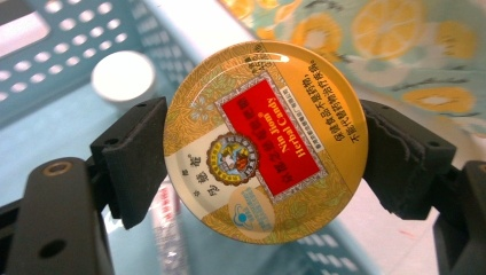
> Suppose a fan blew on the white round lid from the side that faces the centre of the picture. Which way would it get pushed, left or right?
left
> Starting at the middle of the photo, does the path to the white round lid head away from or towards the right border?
away from
